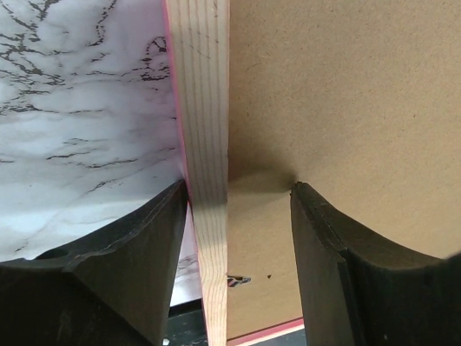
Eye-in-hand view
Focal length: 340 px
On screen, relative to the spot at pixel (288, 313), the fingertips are higher.
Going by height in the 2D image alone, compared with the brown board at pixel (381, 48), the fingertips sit lower.
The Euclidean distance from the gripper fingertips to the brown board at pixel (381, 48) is 8 cm.
